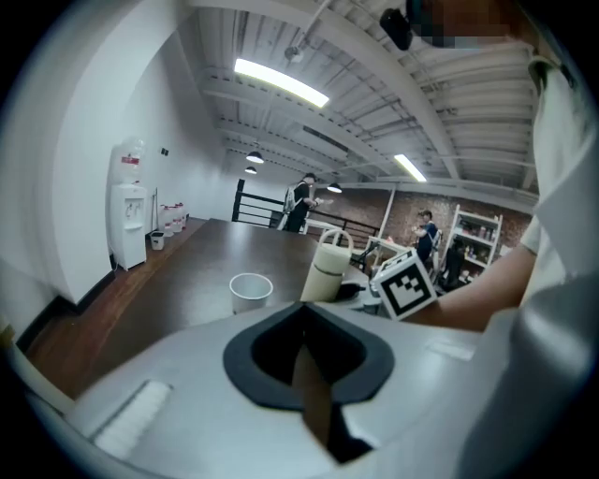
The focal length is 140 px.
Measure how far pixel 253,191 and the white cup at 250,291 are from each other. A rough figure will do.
The real-world distance between pixel 253,191 and the white cup at 250,291 is approximately 570 cm.
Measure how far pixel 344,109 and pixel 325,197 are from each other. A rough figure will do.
The real-world distance between pixel 344,109 and pixel 325,197 is approximately 450 cm.
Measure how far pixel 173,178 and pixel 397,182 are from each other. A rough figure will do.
The real-world distance between pixel 173,178 and pixel 397,182 is approximately 559 cm.
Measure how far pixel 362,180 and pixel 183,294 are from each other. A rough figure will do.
The real-world distance between pixel 362,180 and pixel 183,294 is approximately 568 cm.
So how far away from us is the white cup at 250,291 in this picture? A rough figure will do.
The distance between the lens and the white cup at 250,291 is 27 cm.
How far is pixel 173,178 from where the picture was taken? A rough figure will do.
The range from the camera to pixel 173,178 is 186 cm.
